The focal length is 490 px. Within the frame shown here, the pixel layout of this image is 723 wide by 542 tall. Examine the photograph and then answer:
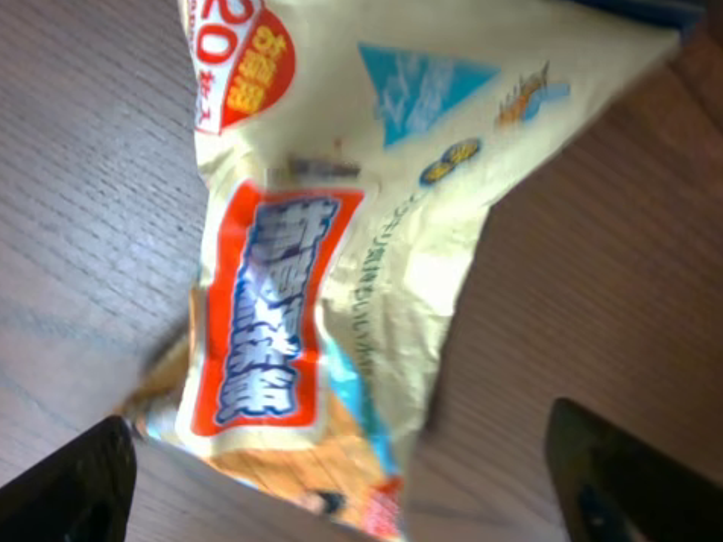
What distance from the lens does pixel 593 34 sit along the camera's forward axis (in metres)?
0.152

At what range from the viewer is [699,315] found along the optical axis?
0.692 ft

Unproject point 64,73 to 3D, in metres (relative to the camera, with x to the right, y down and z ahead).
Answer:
(-0.099, -0.066, 0.156)

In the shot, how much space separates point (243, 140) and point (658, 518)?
0.423 ft

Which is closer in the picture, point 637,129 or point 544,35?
point 544,35

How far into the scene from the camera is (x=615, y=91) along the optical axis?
0.539 ft

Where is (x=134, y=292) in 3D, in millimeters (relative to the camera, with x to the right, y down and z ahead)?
(-93, 9, 195)

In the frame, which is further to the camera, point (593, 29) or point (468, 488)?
point (468, 488)

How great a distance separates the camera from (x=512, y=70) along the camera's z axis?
145 mm

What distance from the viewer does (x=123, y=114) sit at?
0.534 ft

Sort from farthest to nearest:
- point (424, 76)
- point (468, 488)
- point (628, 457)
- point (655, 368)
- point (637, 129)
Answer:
point (468, 488) → point (655, 368) → point (637, 129) → point (424, 76) → point (628, 457)

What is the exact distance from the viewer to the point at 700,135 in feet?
0.580

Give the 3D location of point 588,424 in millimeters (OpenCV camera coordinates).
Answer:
(38, 26, 84)

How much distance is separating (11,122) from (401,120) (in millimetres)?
134

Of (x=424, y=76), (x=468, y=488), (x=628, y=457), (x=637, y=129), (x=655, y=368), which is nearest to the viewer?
(x=628, y=457)

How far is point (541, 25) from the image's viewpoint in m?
0.148

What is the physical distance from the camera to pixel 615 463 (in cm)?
7.6

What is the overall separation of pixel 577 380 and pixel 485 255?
0.078 meters

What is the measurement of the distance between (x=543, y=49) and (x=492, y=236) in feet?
0.221

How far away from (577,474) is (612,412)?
168 millimetres

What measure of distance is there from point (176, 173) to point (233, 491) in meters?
0.168

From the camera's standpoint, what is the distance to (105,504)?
81 mm

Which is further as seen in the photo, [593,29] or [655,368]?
[655,368]
